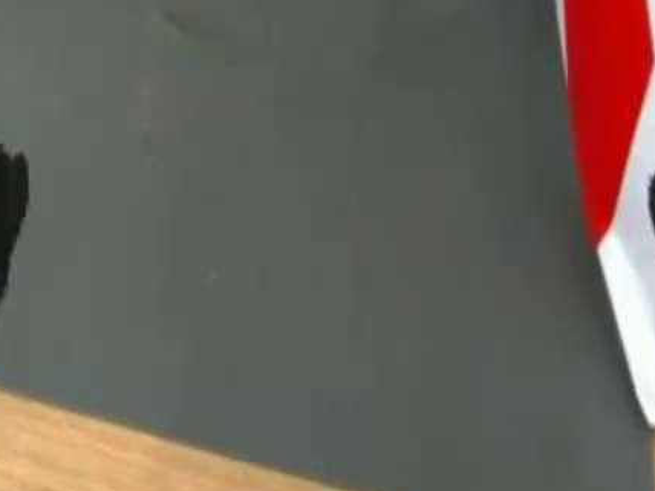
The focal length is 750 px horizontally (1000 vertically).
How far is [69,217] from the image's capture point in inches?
12.59

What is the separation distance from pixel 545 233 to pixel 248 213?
11.8cm

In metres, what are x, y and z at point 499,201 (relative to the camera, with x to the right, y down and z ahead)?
(0.068, -0.014, 0.302)

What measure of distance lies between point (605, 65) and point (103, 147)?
22.9 centimetres

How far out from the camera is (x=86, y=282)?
295mm

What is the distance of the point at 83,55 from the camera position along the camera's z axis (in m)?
0.405

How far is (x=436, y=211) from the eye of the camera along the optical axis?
302 mm

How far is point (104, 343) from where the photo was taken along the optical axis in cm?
27.7

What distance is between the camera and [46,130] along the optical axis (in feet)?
1.180

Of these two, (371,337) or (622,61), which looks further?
(371,337)

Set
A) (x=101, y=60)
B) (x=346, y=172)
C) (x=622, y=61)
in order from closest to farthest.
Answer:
(x=622, y=61)
(x=346, y=172)
(x=101, y=60)

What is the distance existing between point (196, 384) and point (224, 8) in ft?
0.718

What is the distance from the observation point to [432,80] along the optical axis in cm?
36.4

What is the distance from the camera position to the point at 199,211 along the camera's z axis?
1.029 ft

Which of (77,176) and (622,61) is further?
(77,176)

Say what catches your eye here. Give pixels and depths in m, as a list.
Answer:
- dark grey mat (274, 133): 0.346 m

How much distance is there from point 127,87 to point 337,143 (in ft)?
0.395

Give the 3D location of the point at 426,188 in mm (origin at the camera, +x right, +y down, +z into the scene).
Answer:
(41, -18, 312)
